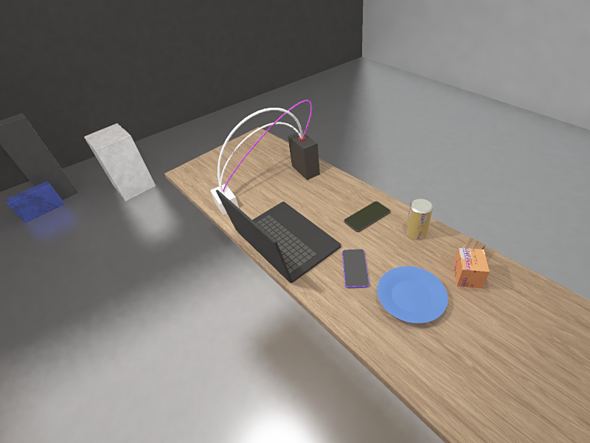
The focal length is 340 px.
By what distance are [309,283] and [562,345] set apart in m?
0.637

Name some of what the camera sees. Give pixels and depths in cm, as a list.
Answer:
- phone (366, 216): 118.2 cm
- laptop (290, 236): 114.8 cm
- plate (412, 294): 94.3 cm

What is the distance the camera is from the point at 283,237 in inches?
45.23

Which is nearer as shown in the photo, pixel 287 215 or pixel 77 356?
pixel 287 215

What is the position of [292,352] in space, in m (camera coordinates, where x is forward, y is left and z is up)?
(1.753, 0.013, -0.678)

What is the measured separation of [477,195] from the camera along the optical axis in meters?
2.443

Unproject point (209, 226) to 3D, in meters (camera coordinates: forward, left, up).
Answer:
(2.531, 0.636, -0.036)

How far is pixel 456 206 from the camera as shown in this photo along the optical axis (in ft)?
7.827

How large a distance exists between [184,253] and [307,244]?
1490mm

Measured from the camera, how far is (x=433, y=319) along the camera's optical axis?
868 mm

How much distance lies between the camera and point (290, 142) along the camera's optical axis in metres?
1.364

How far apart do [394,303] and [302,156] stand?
0.671 meters

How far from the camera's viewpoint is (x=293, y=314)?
191.2cm

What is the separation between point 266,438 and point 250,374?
0.969ft

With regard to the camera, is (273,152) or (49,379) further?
(49,379)

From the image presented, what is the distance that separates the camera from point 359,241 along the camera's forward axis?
111.5 centimetres

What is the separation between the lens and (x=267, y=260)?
108.7 centimetres

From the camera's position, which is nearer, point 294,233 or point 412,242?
point 412,242
